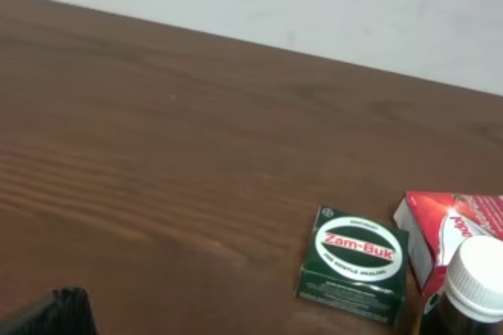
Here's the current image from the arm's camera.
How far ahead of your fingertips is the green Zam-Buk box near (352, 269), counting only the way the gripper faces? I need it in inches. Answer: Around 6.2 inches
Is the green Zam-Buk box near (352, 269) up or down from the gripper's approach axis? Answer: Down
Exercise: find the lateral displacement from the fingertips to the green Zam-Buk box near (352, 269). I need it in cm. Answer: 2.1 centimeters to the right
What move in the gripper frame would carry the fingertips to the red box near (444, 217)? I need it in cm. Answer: 8.6 centimeters to the right, 12.5 centimeters down and 20.5 centimeters forward
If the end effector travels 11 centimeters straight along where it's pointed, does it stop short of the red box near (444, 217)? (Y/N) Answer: Y
